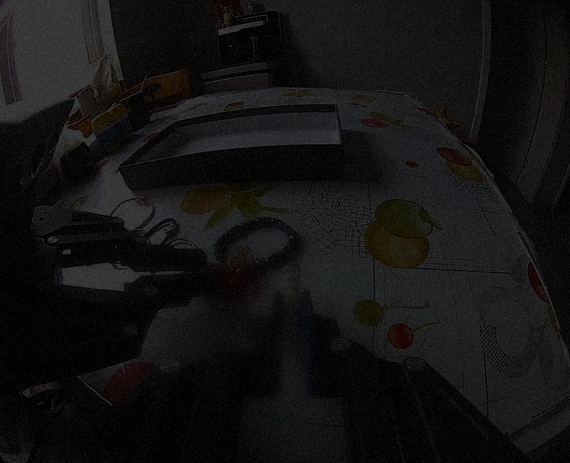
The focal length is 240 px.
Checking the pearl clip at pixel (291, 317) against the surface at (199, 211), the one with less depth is the pearl clip at pixel (291, 317).
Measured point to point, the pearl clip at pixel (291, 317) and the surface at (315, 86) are 155 centimeters apart.
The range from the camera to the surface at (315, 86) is 131 centimeters.
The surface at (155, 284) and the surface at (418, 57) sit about 163 centimeters from each other.
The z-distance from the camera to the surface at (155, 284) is 11 centimeters.
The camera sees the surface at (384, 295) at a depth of 14 centimeters.
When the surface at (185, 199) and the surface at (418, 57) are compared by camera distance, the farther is the surface at (418, 57).
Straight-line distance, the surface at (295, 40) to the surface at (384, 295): 155 centimeters.
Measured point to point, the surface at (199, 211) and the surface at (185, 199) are 4 centimeters apart.
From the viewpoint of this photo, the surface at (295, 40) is 111 centimeters away.
